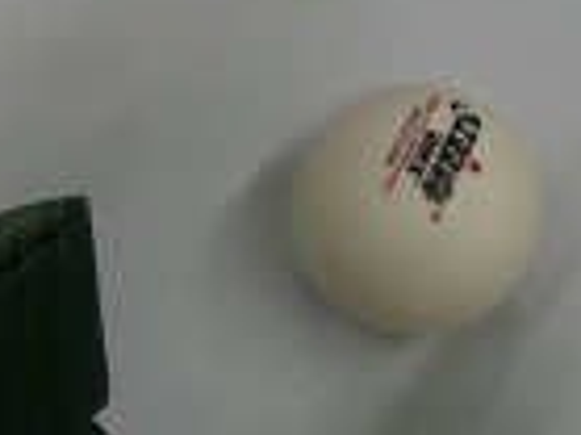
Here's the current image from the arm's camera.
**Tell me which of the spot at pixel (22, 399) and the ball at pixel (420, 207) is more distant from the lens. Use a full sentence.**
Given the spot at pixel (22, 399) and the ball at pixel (420, 207), the farther one from the lens is the ball at pixel (420, 207).

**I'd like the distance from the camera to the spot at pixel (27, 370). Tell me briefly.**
The depth of the spot at pixel (27, 370) is 0.083 m.

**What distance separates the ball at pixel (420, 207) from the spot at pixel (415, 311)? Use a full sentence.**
From the ball at pixel (420, 207) to the spot at pixel (415, 311) it is 0.018 m.

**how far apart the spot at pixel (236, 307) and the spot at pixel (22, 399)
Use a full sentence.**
The direct distance between the spot at pixel (236, 307) and the spot at pixel (22, 399) works out to 0.080 m.

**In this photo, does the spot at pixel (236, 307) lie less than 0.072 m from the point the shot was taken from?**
no

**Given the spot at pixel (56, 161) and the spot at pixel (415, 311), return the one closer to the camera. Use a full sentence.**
Looking at the spot at pixel (56, 161) and the spot at pixel (415, 311), the camera sits closer to the spot at pixel (415, 311).

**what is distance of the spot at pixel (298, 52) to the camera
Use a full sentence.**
The camera is separated from the spot at pixel (298, 52) by 0.176 m.

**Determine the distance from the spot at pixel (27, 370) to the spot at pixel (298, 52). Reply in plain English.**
Straight-line distance, the spot at pixel (27, 370) to the spot at pixel (298, 52): 0.107 m.

